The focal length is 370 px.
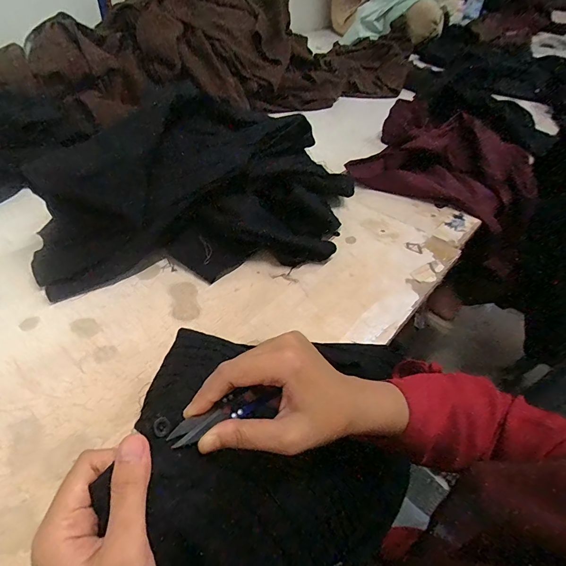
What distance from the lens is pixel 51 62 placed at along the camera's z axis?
29.27 inches

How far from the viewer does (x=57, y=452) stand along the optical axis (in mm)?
362

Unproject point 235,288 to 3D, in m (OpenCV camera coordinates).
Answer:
(-0.070, 0.009, 0.538)

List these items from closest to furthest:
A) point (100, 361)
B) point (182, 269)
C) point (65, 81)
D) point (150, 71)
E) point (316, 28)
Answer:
point (100, 361)
point (182, 269)
point (65, 81)
point (150, 71)
point (316, 28)

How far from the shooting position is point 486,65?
4.738 ft

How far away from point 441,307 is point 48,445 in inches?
38.32

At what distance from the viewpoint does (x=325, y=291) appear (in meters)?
0.544

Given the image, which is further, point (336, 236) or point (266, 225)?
point (336, 236)

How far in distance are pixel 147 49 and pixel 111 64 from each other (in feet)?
0.502

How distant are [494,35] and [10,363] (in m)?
1.710

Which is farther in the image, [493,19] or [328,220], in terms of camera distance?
[493,19]

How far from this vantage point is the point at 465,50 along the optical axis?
4.913 feet

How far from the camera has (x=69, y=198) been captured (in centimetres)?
54.5

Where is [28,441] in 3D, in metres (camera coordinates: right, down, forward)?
(-0.255, 0.159, 0.370)

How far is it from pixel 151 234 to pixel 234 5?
80.1 centimetres

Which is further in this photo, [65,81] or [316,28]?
[316,28]

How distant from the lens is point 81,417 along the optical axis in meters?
0.388

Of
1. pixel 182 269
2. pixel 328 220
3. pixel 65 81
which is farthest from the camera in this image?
pixel 65 81

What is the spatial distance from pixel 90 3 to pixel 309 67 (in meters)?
0.637

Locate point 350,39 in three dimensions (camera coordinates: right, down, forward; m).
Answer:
(0.273, -0.988, 1.493)

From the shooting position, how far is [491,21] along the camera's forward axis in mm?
1263

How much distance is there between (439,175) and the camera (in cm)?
77.9

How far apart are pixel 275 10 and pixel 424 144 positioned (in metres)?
0.583
